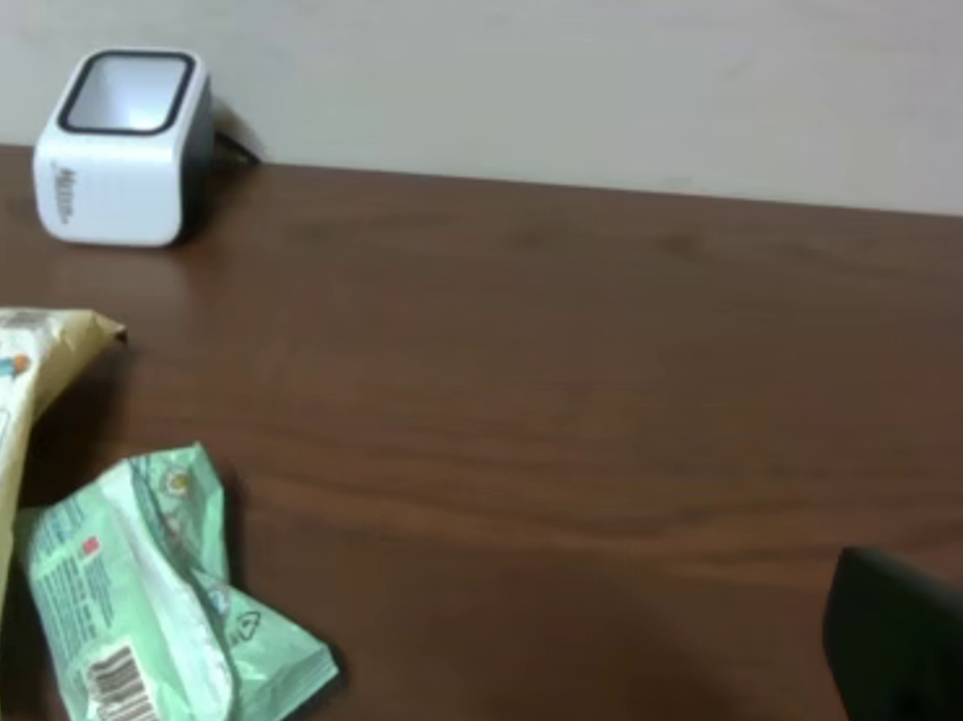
Do you know how far the fingertips are from the green packet located at (186, 667)?
[A] 6.0 in [B] 3.7 in
A
